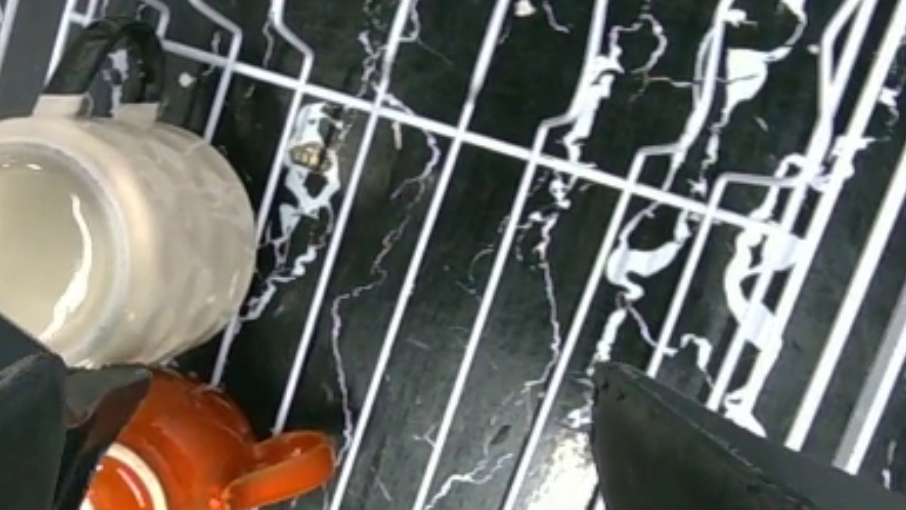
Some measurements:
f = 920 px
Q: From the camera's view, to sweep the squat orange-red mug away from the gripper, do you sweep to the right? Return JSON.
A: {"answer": "no"}
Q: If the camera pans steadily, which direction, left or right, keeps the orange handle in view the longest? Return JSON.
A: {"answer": "left"}
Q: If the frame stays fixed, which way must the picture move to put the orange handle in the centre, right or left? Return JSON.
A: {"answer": "right"}
